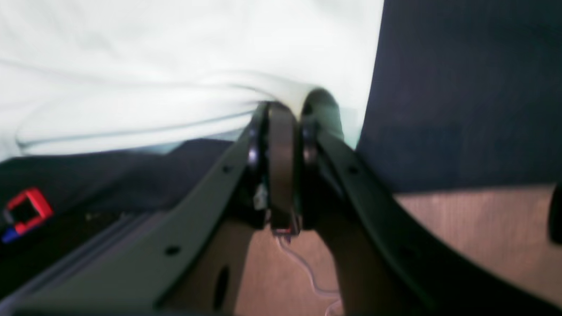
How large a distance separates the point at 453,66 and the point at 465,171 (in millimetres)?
62

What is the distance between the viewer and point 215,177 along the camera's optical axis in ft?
0.271

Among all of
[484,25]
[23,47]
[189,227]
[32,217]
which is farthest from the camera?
[32,217]

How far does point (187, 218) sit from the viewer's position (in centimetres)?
6.8

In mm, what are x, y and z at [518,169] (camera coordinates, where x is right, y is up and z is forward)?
(134, -6, 160)

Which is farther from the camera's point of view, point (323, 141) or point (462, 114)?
point (462, 114)

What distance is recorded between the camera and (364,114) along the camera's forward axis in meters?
0.169

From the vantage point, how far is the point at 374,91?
0.164 metres

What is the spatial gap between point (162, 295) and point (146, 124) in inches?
5.85

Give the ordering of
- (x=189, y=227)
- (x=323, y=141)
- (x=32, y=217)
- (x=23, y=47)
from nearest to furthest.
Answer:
(x=189, y=227) < (x=323, y=141) < (x=23, y=47) < (x=32, y=217)

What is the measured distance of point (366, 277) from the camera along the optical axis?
0.066m

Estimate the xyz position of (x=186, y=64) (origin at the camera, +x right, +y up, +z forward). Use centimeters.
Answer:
(-5.4, 5.4, 16.8)

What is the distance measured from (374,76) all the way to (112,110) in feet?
0.515

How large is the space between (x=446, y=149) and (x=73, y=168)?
280mm

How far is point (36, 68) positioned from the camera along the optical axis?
0.195 metres

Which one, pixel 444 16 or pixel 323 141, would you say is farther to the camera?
pixel 444 16

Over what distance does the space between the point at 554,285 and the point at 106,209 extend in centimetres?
129.5

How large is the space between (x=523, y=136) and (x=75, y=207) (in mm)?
332

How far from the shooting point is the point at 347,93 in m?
0.163

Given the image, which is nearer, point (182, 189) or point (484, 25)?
point (484, 25)

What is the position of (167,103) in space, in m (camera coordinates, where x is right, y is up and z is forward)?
(-0.066, 0.032, 0.172)

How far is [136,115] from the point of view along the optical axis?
177mm

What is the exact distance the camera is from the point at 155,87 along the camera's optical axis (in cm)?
17.4
